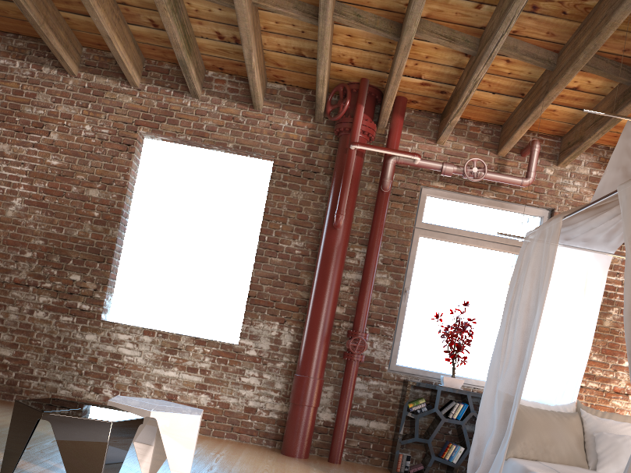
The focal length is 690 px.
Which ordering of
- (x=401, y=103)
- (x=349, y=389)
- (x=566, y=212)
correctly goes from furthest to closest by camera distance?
(x=401, y=103) → (x=349, y=389) → (x=566, y=212)

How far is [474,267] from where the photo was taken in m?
6.55

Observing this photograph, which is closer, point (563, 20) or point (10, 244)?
point (563, 20)

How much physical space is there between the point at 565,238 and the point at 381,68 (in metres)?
2.13

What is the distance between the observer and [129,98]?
264 inches

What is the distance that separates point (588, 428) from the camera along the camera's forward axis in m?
4.79

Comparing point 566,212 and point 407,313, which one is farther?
point 407,313

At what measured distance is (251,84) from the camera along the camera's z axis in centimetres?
614

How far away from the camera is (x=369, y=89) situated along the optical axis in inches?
250

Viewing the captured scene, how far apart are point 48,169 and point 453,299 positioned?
13.1 feet

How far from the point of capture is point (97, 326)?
6364mm

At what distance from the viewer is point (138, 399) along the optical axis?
4161 millimetres

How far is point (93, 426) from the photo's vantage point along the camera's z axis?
3135 mm

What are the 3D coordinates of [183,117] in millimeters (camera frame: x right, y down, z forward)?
(-1243, -1109, 6674)

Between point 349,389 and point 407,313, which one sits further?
point 407,313

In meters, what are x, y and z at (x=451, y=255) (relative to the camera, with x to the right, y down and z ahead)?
(1.30, 0.18, 6.57)

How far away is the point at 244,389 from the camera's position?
20.6ft

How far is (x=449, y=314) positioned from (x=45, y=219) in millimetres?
3892

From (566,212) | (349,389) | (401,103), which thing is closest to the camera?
(566,212)

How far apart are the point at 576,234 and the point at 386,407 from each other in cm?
236

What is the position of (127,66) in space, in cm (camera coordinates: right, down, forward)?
(-166, -148, 630)

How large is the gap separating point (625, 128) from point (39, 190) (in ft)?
16.5

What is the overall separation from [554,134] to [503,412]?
3079 millimetres
